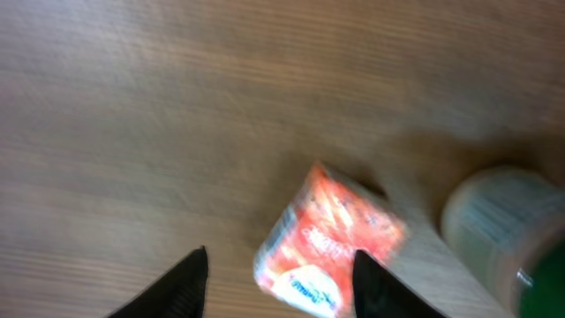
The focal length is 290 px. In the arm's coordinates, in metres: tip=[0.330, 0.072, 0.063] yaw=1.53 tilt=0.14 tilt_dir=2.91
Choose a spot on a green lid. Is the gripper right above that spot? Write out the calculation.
Green lid: at (542, 304)
Going straight down, the gripper lands at: (276, 181)
Gap right in the image ≈ 0.103 m
Gap up in the image ≈ -0.025 m
Image right, in the arm's axes = (cos(yaw), sin(yaw)) = (cos(1.53), sin(1.53)) = (0.041, 0.999)
Image up, in the arm's axes = (-sin(yaw), cos(yaw)) = (-0.999, 0.041)
Move = gap right * image right + gap up * image up = 0.103 * (0.041, 0.999) + (-0.025) * (-0.999, 0.041) = (0.029, 0.102) m
Goal = tip + move = (0.330, 0.072) + (0.029, 0.102) = (0.359, 0.174) m
Length of the move = sqrt(0.029^2 + 0.102^2) = 0.106 m
Lined up (within 0.02 m)? 0.106 >= 0.02, so no
